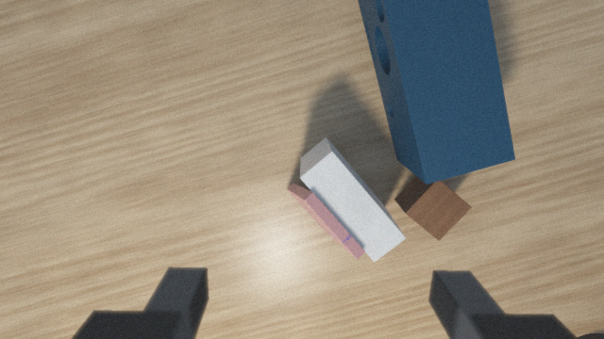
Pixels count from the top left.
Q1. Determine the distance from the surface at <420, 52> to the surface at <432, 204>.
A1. Around 161 mm.

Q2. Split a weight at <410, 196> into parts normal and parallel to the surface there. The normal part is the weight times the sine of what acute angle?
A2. Around 0 deg.

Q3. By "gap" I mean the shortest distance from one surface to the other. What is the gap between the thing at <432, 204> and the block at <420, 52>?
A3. Around 17 mm.

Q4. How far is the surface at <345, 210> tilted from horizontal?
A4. Around 0 deg.

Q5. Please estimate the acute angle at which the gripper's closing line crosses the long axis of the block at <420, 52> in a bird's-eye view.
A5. Around 72 deg.

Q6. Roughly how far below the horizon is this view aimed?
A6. Around 77 deg.

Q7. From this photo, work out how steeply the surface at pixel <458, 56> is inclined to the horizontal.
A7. Around 0 deg.

